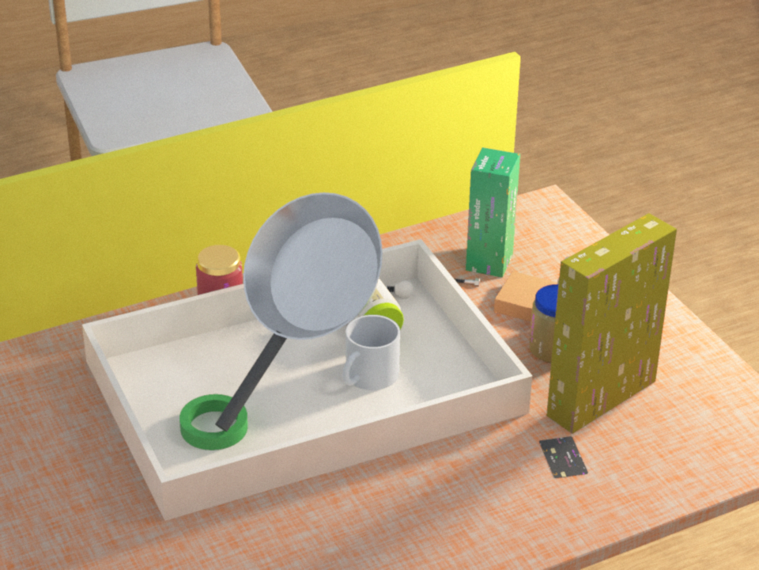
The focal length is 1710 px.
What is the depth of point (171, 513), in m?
2.484
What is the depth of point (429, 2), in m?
5.459
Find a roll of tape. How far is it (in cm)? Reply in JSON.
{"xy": [211, 438], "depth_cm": 259.1}
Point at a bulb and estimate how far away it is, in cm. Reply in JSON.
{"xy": [402, 289], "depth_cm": 290.1}
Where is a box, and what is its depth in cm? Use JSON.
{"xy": [609, 321], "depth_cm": 256.8}
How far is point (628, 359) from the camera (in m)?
2.659
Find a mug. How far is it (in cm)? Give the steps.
Location: (371, 352)
Edge pixels: (370, 389), (372, 315)
Span in pixels = sqrt((372 - 370)^2 + (389 - 315)^2) = 74 px
True span: about 12.0 cm
Depth = focal length * true span / span in pixels = 1710 * 12.0 / 74 = 277.3 cm
